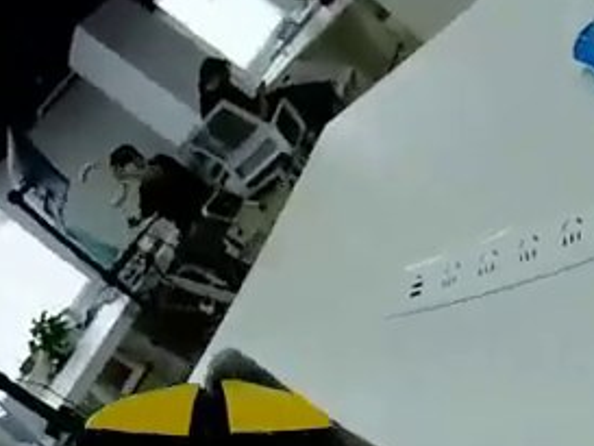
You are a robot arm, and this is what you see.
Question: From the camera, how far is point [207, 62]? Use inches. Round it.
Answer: 116 inches

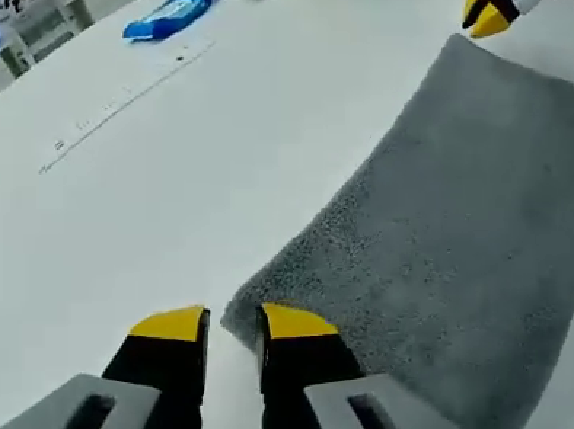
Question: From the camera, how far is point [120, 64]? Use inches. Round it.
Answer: 16 inches

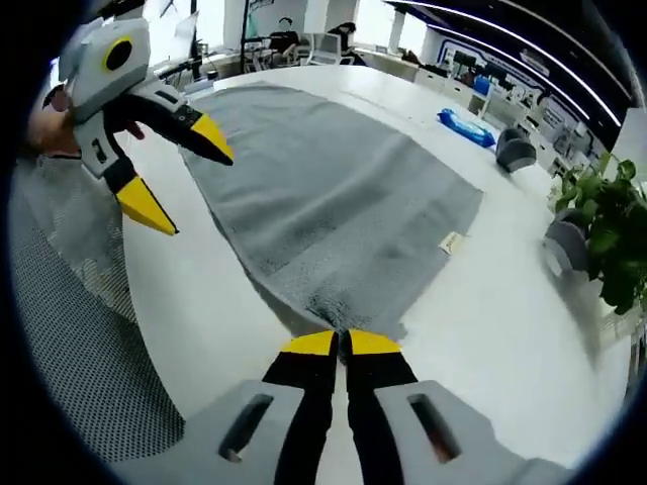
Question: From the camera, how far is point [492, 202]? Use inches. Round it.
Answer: 11 inches

